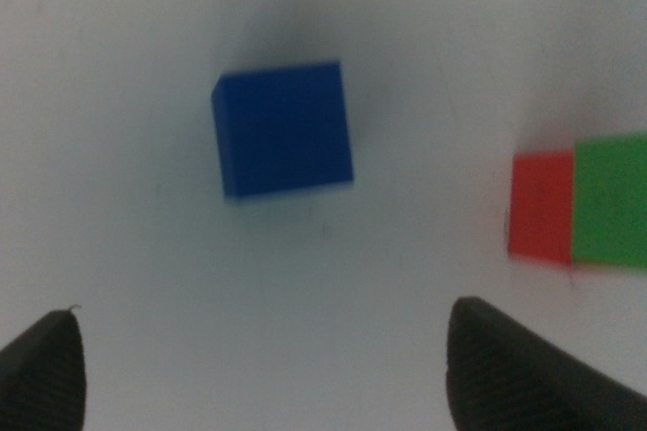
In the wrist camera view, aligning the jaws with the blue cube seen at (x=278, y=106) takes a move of 0.9 centimeters right and 1.8 centimeters up.
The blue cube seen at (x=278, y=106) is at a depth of 24.3 centimeters.
